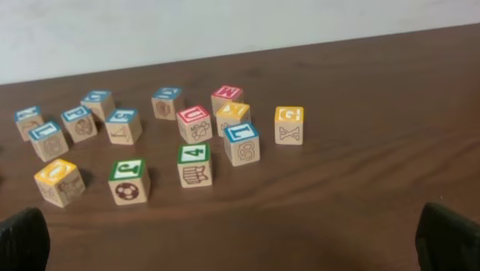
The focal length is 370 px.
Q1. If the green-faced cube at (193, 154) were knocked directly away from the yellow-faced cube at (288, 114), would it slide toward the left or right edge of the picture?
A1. left

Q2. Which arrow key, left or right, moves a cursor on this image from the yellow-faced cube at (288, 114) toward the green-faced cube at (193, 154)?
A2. left

